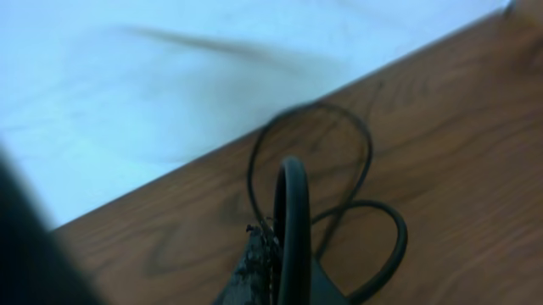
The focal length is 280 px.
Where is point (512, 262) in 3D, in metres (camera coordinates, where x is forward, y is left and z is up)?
(0.236, -0.210, -0.096)

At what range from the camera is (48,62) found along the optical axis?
17.5cm

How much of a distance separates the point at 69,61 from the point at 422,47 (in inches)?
15.57

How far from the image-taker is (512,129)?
29.5 centimetres

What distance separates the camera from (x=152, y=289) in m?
0.262

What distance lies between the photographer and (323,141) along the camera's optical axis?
1.037 ft

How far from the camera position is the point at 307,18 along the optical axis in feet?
0.802

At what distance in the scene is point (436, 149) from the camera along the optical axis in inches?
11.60

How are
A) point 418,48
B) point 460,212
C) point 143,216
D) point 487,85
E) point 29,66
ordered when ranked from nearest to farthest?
point 29,66, point 460,212, point 143,216, point 487,85, point 418,48

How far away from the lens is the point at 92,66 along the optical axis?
0.623 ft

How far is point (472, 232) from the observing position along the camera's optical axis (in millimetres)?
251

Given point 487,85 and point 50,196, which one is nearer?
point 50,196

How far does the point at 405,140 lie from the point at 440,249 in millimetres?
117

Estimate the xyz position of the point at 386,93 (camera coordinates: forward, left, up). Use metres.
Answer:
(0.339, -0.145, 0.071)

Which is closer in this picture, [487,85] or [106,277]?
[106,277]

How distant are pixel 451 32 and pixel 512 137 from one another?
170mm

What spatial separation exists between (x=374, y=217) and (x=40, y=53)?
0.293m

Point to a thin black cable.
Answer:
(292, 211)
